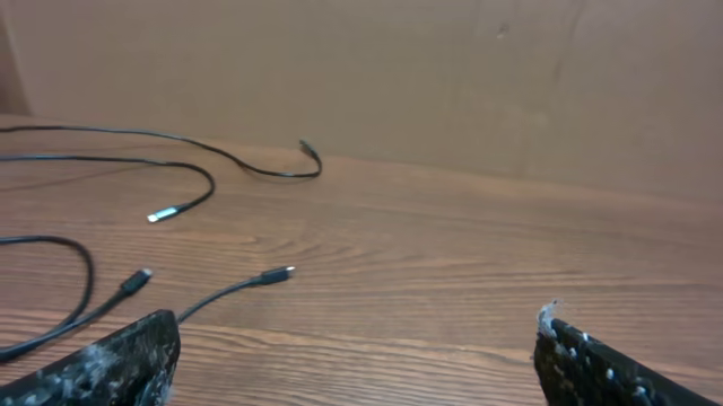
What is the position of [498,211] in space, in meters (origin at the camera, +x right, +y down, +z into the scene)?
(0.195, 0.011, 0.525)

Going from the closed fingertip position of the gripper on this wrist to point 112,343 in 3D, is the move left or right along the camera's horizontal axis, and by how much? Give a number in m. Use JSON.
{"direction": "left", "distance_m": 0.049}

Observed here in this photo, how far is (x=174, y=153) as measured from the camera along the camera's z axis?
1.779 ft

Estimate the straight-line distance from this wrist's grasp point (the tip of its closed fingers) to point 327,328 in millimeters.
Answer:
222

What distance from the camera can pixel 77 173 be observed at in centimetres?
45.8

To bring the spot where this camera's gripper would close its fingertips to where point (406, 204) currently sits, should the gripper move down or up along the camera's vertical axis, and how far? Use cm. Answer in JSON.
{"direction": "up", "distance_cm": 3.2}

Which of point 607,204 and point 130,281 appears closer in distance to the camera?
point 130,281

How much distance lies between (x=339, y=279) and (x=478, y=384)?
0.15 meters

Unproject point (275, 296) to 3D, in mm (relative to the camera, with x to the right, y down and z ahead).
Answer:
(-78, 83, 327)

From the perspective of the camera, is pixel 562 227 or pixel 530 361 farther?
pixel 562 227

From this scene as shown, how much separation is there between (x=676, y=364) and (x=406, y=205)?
316 millimetres

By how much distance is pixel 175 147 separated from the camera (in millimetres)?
562

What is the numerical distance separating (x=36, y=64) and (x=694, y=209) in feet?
3.58

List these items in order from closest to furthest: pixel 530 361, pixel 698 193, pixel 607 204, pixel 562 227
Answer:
pixel 530 361 → pixel 562 227 → pixel 607 204 → pixel 698 193

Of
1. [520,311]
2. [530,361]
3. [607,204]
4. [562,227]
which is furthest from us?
[607,204]

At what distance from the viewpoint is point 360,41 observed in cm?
53.8

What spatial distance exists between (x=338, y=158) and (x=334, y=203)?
0.15m

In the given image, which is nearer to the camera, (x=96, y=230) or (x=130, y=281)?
(x=130, y=281)

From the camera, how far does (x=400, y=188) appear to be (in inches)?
21.39

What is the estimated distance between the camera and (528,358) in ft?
1.00

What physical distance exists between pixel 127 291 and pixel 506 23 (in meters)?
0.57

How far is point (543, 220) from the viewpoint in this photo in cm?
52.1

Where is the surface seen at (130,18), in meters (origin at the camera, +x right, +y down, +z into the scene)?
(-0.331, -0.264, 0.518)

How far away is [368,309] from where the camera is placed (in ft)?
1.08

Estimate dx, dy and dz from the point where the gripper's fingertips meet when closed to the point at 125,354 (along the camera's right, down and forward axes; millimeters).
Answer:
(-47, -3, -21)

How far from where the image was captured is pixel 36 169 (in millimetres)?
453

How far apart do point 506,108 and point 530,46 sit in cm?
9.5
